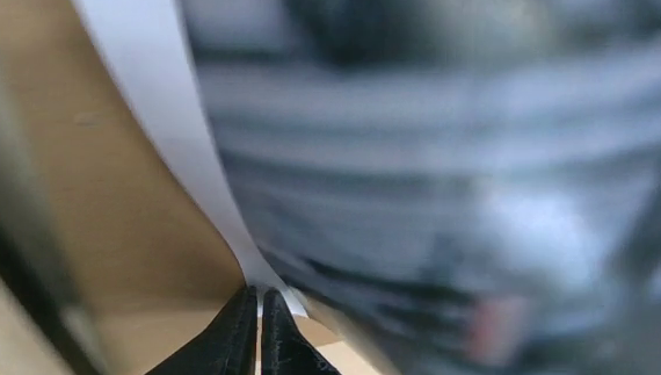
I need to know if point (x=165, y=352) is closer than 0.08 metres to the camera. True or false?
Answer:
false
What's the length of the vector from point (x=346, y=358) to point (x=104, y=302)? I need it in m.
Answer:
Just about 0.095 metres.
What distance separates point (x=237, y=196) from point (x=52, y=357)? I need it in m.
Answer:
roughly 0.070 metres
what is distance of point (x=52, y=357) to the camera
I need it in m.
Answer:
That's 0.125 metres.
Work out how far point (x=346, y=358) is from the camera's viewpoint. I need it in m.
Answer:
About 0.186 metres.
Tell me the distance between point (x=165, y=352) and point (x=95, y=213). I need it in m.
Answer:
They're about 0.056 metres apart.
